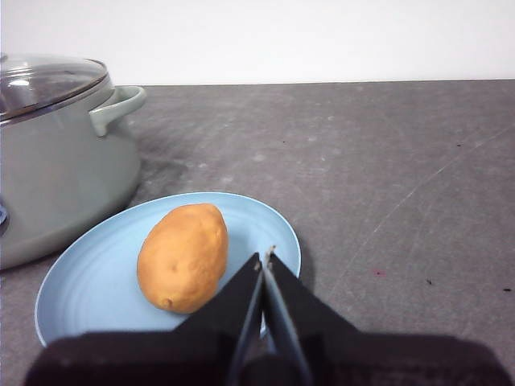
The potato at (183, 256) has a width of 0.06m.
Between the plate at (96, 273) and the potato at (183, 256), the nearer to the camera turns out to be the potato.
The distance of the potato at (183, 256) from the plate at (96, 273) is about 0.11m.
